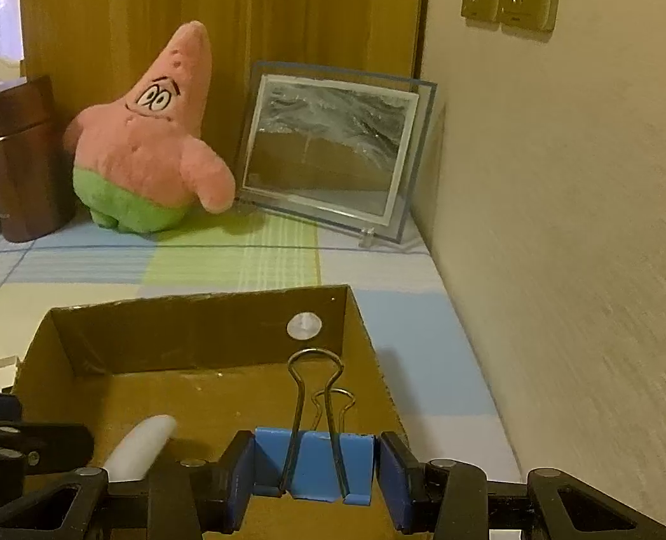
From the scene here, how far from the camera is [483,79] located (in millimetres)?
360

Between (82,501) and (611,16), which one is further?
(611,16)

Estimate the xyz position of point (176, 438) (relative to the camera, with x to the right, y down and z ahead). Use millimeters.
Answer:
(-100, 105, 276)

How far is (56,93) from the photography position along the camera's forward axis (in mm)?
503

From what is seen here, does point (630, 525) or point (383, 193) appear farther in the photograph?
point (383, 193)

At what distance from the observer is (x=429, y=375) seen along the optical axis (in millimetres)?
345

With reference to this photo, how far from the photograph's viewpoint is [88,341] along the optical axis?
297mm

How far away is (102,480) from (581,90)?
0.27 metres

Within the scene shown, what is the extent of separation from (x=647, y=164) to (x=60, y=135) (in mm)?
578

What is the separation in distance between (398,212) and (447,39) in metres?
0.20

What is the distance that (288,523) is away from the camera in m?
0.23

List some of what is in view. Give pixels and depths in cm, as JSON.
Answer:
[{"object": "blue binder clip", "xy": [313, 464], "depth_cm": 12.1}, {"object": "box", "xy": [203, 327], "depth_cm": 31.3}]

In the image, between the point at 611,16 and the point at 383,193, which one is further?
the point at 383,193

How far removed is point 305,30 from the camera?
19.99 inches

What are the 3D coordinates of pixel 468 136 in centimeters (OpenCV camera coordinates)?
(12.0, -12.1, 40.1)

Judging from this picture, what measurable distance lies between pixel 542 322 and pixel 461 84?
9.76 inches

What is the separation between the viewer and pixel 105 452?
0.849 ft

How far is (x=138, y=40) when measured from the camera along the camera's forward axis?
48.9 centimetres
